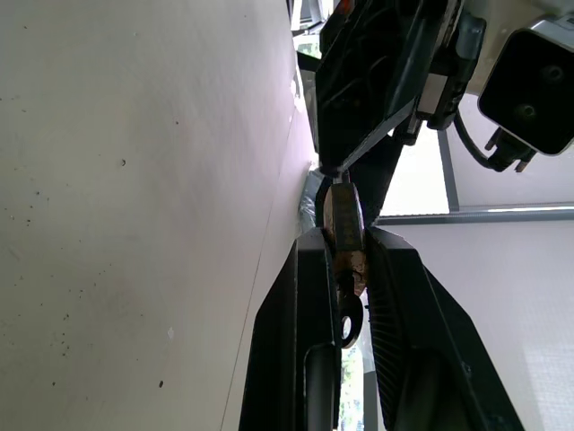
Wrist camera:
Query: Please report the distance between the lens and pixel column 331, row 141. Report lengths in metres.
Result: Pixel column 331, row 141 sits about 0.10 metres away.
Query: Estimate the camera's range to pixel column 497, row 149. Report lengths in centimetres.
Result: It's about 17 centimetres away.
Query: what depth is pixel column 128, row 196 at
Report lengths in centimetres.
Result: Looks like 18 centimetres.
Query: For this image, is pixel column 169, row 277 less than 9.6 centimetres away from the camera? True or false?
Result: false
